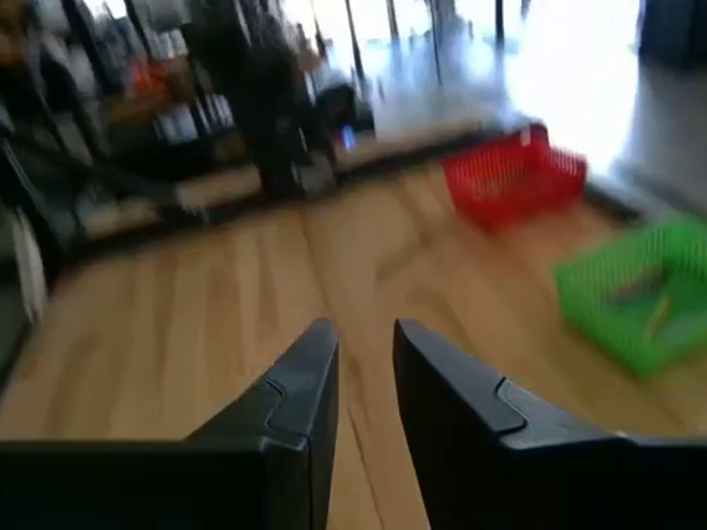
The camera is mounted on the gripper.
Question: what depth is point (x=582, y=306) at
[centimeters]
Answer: 42.3 centimeters

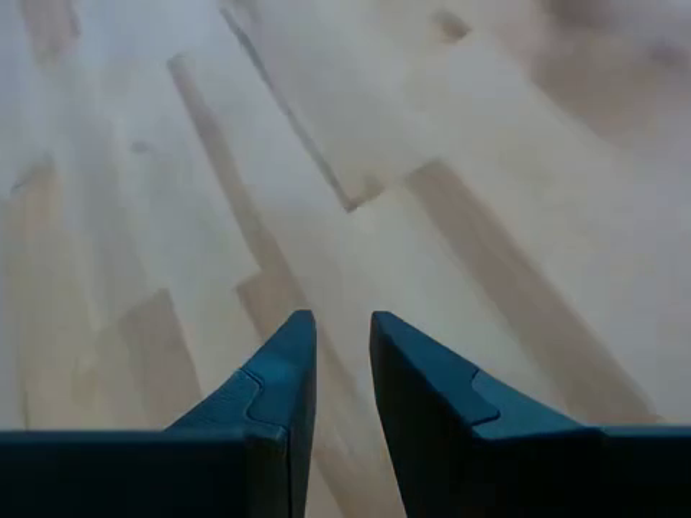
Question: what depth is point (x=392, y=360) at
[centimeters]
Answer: 9.0 centimeters

